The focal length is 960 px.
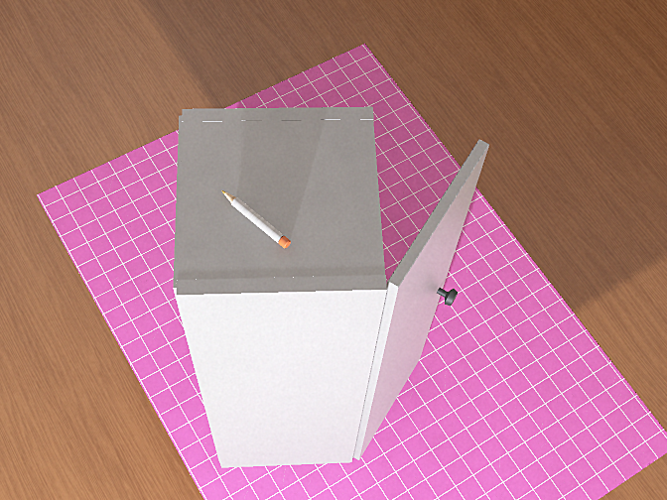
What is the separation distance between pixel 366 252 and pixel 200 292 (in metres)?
0.186

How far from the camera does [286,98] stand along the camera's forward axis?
204.0 cm

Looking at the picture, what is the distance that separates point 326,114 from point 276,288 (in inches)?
9.27

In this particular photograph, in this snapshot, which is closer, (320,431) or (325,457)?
(320,431)

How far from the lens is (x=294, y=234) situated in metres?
1.073

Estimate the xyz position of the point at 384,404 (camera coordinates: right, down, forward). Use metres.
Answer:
(0.085, 0.256, 1.592)

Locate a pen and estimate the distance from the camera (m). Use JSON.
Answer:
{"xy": [258, 220], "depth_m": 1.068}

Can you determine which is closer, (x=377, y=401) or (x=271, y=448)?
(x=377, y=401)

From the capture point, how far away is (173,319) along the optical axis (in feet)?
5.905

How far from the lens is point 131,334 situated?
178.3 centimetres

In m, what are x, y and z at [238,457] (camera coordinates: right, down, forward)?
(-0.160, 0.350, 1.624)

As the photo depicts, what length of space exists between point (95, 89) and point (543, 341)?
1.664 meters

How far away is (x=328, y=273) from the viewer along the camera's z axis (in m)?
1.053

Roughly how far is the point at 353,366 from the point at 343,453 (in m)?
0.426

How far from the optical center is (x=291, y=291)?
3.416 feet

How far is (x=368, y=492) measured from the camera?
5.463 feet

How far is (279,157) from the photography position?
1.119 m

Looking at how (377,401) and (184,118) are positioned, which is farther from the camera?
(377,401)
